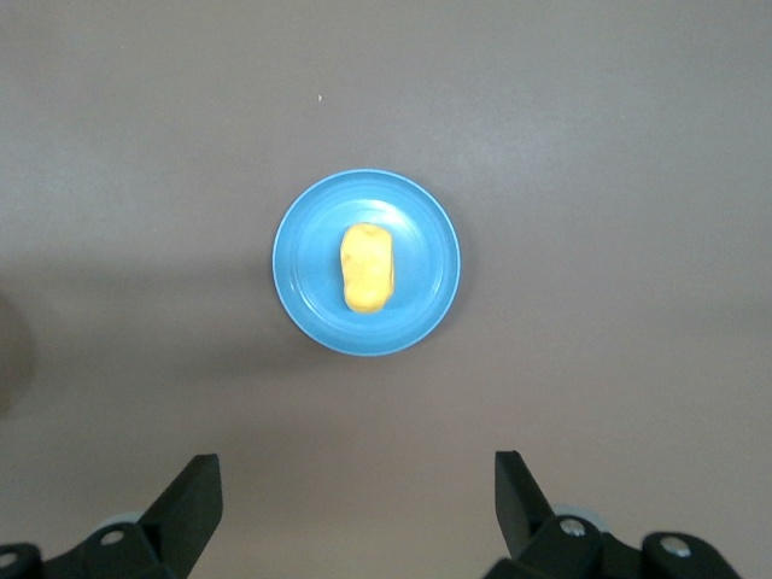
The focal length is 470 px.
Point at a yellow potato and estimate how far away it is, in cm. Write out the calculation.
Location: (366, 247)
Endpoints: (364, 223), (369, 312)
Size in pixels = √((369 - 364)² + (312 - 223)²) = 89 px
True size ≈ 9.0 cm
Depth = focal length · true size / size in pixels = 470 · 9.0 / 89 = 47.5 cm
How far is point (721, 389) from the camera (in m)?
0.533
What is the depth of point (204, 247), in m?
0.514
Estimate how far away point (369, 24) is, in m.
0.470
